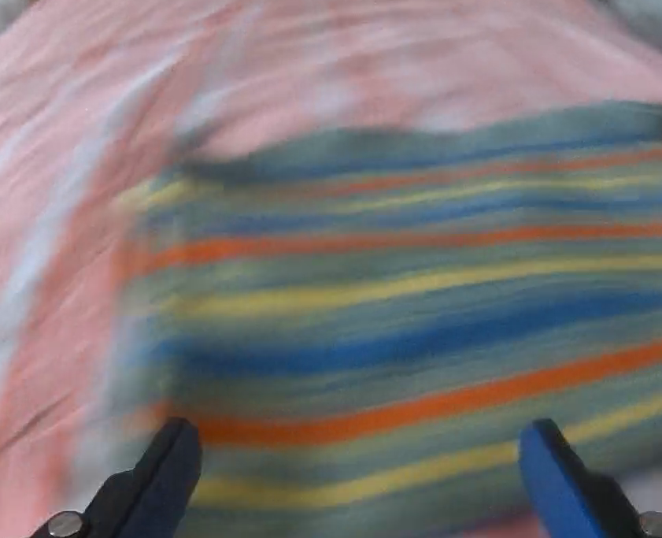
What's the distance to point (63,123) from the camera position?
~37.9 centimetres.

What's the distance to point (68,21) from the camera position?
~88.6 centimetres.

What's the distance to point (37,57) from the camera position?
~64.5 centimetres.

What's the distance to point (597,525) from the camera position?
~6.0 centimetres.

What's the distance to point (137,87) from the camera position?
~42.9 centimetres.

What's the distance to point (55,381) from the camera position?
~17.2 centimetres.

